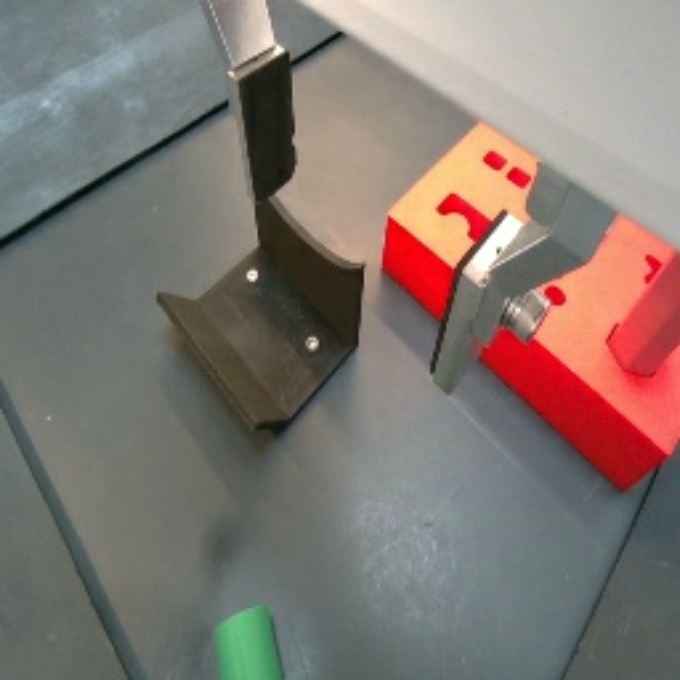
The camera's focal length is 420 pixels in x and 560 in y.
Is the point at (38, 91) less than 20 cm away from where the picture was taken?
No

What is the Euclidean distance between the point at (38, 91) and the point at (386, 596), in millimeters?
458 mm

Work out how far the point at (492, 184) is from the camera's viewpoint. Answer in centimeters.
36.0 cm

